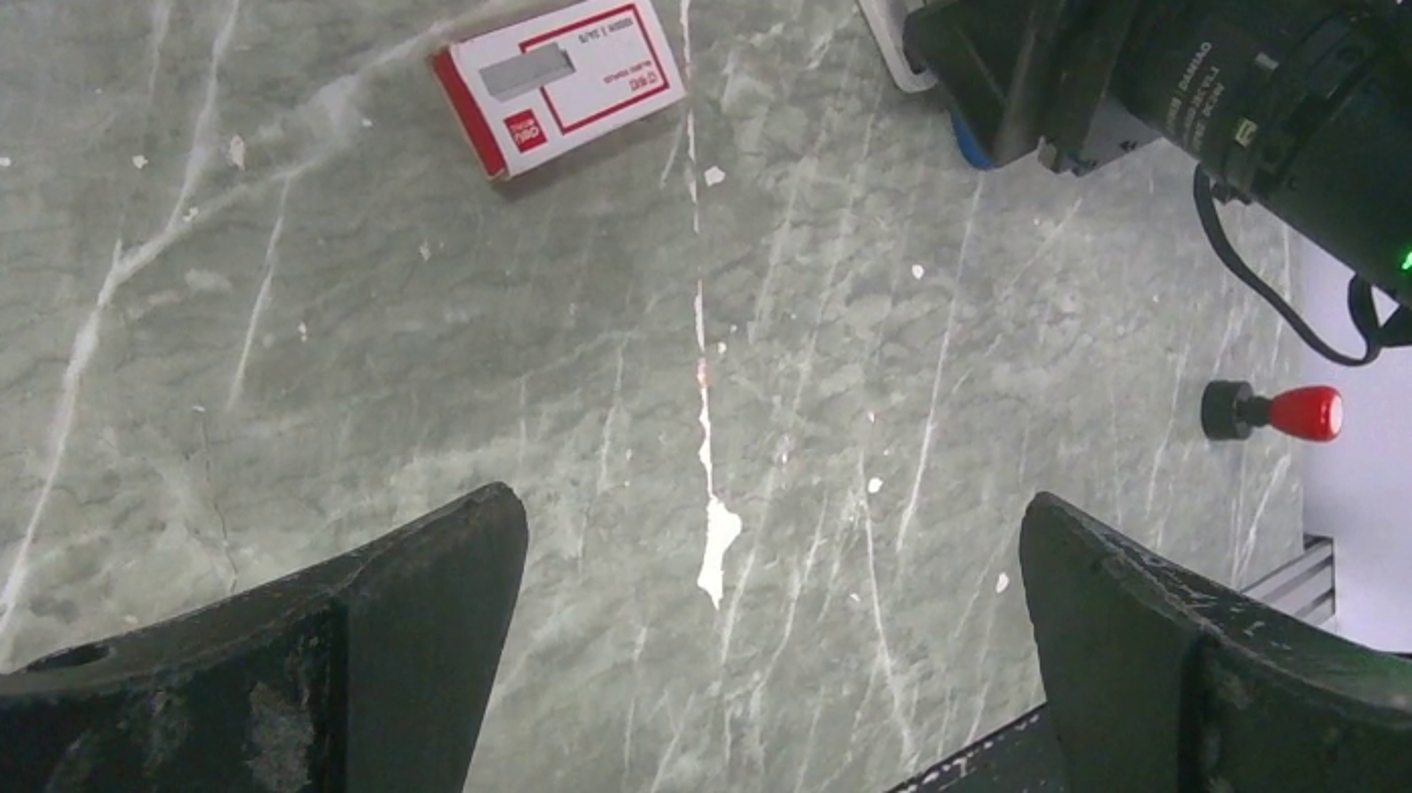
Looking at the small red-and-white cardboard box, how wide is it?
Options: 66 mm | 35 mm
35 mm
How far is the small red-and-white cardboard box from me, looking through this camera?
Options: 63 mm | 31 mm | 126 mm | 253 mm
253 mm
